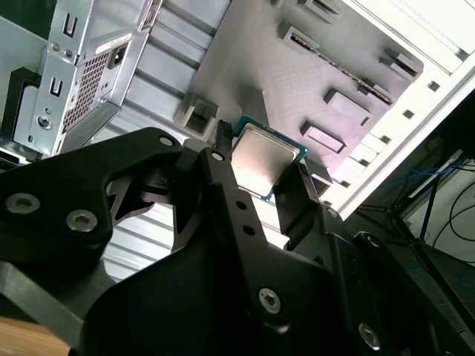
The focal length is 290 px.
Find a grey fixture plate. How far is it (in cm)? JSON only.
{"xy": [248, 55], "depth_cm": 31.8}
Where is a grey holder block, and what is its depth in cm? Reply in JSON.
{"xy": [335, 99], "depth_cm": 33.4}
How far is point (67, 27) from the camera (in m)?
0.155
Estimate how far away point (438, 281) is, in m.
1.075
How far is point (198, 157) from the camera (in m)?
0.115
